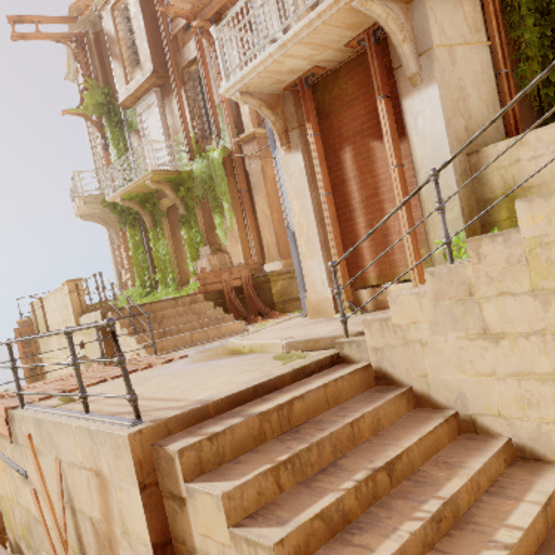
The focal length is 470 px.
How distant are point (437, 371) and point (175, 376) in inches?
136

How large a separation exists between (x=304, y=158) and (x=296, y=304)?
6.67m

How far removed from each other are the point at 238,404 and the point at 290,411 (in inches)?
21.2

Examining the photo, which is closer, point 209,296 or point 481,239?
point 481,239

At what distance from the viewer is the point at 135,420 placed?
13.6ft

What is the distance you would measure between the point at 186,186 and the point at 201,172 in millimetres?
1111

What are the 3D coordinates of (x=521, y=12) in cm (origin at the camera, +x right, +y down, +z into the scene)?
(348, -381, 765)

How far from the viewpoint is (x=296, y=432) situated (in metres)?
4.56

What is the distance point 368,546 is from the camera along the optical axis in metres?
3.33

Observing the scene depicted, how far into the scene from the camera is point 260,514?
3540mm

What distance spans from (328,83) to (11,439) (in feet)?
26.2

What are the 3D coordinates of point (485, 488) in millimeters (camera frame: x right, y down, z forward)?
(1830, 1899, 4338)

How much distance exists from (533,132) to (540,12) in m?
2.41

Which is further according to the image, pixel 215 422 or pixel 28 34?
pixel 28 34

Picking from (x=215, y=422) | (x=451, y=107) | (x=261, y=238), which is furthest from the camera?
(x=261, y=238)

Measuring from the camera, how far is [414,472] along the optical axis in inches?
174

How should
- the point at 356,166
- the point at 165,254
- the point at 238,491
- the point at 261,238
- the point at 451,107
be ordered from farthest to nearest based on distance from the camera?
the point at 165,254
the point at 261,238
the point at 356,166
the point at 451,107
the point at 238,491

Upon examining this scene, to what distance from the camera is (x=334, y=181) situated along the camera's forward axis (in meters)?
9.25

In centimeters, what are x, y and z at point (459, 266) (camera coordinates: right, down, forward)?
(179, -9, 503)

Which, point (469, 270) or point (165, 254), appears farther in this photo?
point (165, 254)

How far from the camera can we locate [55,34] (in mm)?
20829

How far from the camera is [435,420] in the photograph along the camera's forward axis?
500cm

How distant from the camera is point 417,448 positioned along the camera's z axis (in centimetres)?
453
